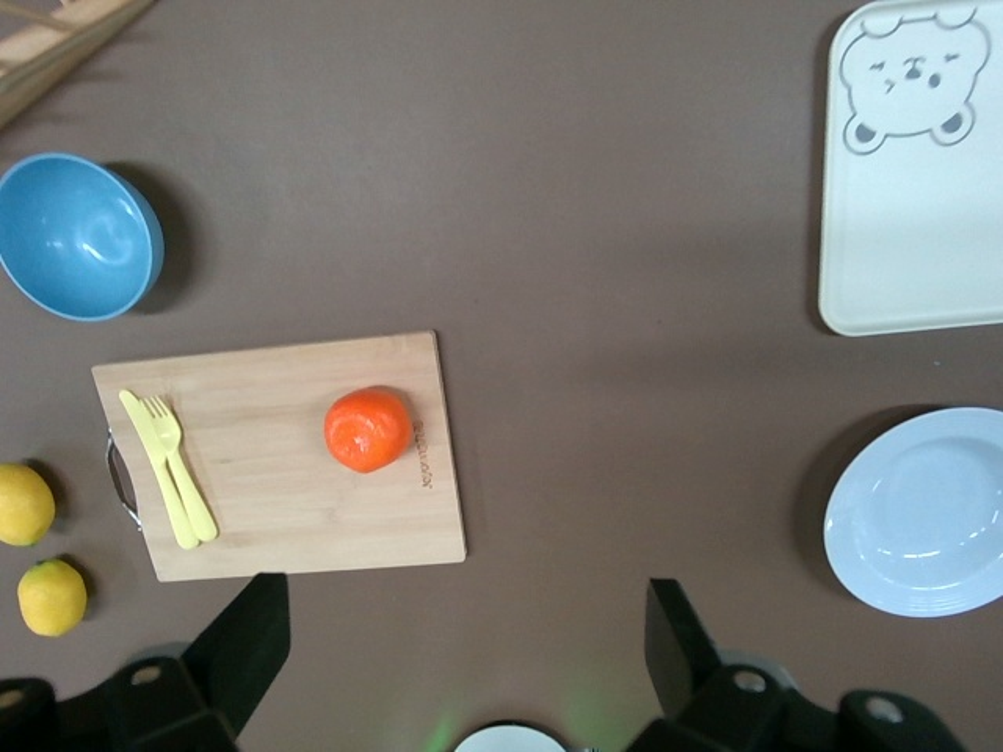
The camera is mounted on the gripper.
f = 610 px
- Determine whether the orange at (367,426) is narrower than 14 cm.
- Yes.
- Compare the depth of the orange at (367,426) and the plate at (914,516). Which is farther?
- The plate.
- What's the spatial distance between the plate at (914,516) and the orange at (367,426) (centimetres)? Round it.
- 53 cm.
